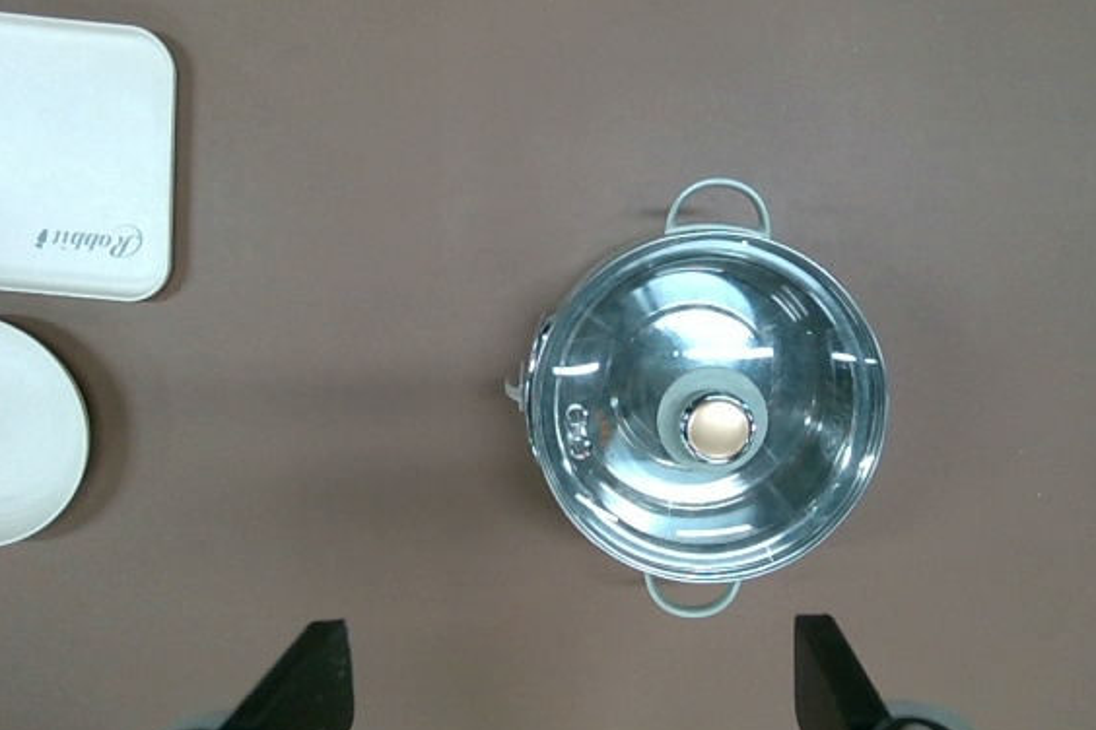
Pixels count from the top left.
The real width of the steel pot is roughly 10 in.
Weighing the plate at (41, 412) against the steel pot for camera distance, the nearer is the steel pot.
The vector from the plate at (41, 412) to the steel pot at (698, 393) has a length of 22 in.
